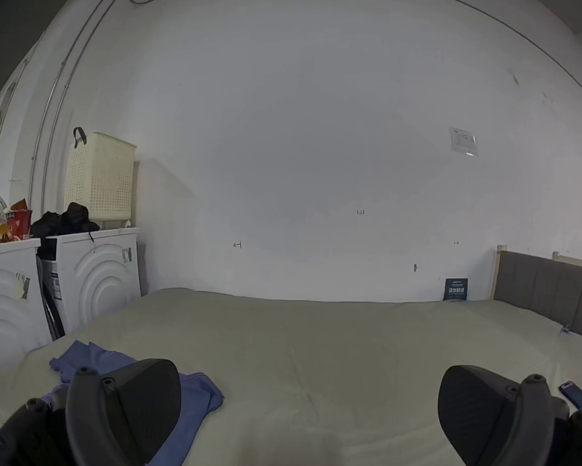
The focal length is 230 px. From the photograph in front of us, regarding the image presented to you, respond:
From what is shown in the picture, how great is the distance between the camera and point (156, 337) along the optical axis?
63.1 cm

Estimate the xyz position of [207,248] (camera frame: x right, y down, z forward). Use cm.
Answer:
(-46.5, 7.8, 123.5)

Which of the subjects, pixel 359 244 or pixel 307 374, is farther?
pixel 359 244

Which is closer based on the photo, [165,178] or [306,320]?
[306,320]

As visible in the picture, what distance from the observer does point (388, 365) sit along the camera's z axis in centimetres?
52.5

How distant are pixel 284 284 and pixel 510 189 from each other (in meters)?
1.633

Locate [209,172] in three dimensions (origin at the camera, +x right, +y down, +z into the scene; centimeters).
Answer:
(-45.3, -33.9, 122.4)

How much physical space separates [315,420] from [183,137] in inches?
57.92

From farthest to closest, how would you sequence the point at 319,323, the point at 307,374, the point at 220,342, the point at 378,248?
the point at 378,248
the point at 319,323
the point at 220,342
the point at 307,374

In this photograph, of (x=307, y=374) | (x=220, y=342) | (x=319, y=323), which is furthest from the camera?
(x=319, y=323)

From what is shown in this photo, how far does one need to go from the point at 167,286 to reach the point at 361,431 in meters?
1.312

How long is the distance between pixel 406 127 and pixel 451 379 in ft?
4.548

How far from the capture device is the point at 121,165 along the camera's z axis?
106.8 centimetres

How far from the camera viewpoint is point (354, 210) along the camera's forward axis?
116.4 cm

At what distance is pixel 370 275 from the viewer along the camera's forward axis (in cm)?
116.2

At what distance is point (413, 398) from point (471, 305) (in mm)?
909

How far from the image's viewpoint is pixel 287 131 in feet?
3.881

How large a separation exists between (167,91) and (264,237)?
3.948 feet

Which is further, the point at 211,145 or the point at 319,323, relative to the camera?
the point at 211,145

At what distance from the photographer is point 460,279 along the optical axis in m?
1.116

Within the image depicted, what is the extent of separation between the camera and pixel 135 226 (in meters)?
1.273

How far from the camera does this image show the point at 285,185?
46.87 inches

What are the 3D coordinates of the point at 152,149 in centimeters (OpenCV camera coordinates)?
(-88.2, -54.2, 125.4)
